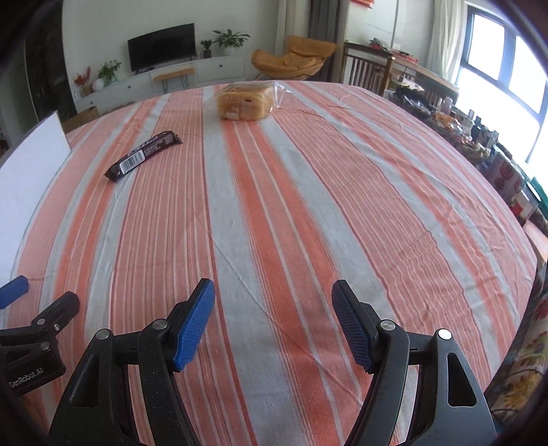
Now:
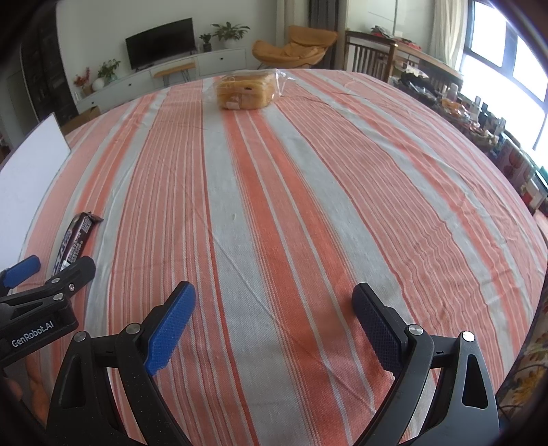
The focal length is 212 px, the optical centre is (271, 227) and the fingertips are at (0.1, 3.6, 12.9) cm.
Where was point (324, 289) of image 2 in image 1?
[314, 290]
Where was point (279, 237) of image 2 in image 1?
[273, 242]
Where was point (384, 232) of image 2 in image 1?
[371, 240]
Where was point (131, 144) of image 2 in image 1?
[133, 148]
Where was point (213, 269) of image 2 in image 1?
[212, 270]
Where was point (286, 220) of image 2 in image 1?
[280, 226]
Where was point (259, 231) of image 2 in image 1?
[255, 236]
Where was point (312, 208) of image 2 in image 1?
[304, 217]
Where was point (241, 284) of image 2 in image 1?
[238, 284]
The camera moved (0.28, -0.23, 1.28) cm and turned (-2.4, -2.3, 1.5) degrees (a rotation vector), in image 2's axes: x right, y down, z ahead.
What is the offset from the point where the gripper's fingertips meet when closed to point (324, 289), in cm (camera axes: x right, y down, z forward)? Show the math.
Match in image 1: (314, 290)
Lens distortion: small
Without the rotation = (314, 290) rotated by (2.4, 2.3, -1.5) degrees = (324, 280)
Parallax in y = 280 - 289 = -9 px, too small to triangulate
Depth ~ 11.8 cm
Right of the camera ~ 3.1 cm
Down from the camera ~ 3.6 cm
Offset = (right, down, depth) - fingertips = (3.1, 3.6, 11.8) - (0.1, 3.6, 12.9) = (3.0, 0.0, -1.1) cm
Between the fingers? maybe
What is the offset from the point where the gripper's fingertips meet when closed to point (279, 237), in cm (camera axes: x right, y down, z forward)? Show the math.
Match in image 1: (273, 242)
Lens distortion: small
Without the rotation = (273, 242) rotated by (2.4, 2.3, -1.5) degrees = (282, 233)
Parallax in y = 233 - 237 = -4 px, too small to triangulate
Depth ~ 14.0 cm
Right of the camera = (x - centre x) * depth / focal length = (279 - 271) * 14.0 / 212 = 0.5 cm
Down from the camera = (y - centre y) * depth / focal length = (237 - 227) * 14.0 / 212 = 0.7 cm
Offset = (right, down, depth) - fingertips = (0.5, 0.7, 14.0) - (0.1, 3.6, 12.9) = (0.4, -2.9, 1.1) cm
Between the fingers? no
